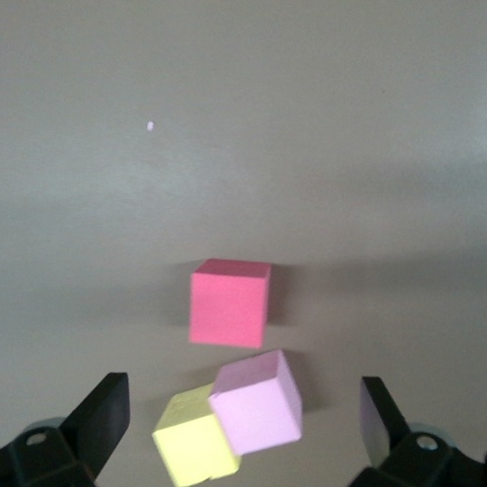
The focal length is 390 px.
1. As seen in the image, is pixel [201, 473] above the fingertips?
No
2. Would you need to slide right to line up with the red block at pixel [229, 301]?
No
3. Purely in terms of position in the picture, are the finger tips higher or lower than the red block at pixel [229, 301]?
Lower
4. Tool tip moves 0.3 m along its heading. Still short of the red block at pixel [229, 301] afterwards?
No
